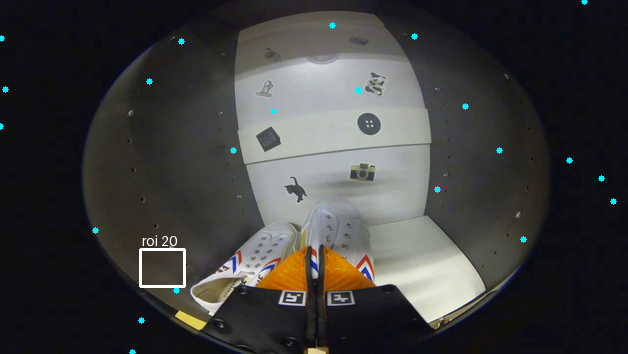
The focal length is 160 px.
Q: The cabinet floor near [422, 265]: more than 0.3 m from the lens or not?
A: no
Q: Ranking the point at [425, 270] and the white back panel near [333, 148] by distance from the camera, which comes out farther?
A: the white back panel near [333, 148]
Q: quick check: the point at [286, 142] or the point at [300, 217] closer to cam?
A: the point at [286, 142]
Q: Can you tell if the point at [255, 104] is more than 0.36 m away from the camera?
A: no
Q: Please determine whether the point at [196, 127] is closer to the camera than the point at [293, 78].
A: yes
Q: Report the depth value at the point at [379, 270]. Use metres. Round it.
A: 0.18 m
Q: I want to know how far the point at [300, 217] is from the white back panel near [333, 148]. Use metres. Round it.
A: 0.16 m
